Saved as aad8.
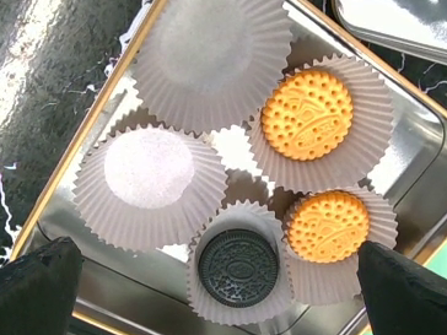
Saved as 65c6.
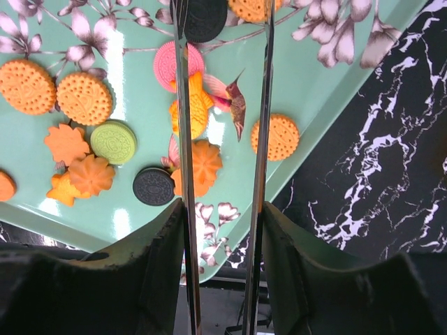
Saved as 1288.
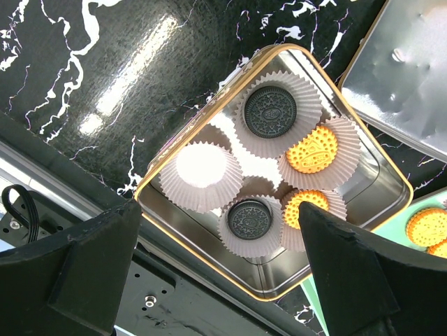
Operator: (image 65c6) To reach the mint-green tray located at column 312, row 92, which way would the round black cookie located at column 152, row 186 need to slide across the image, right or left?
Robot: right
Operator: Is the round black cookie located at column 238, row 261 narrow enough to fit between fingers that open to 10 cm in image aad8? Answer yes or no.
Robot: yes
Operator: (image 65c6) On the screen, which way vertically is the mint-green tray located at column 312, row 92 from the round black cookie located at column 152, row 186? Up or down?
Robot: up
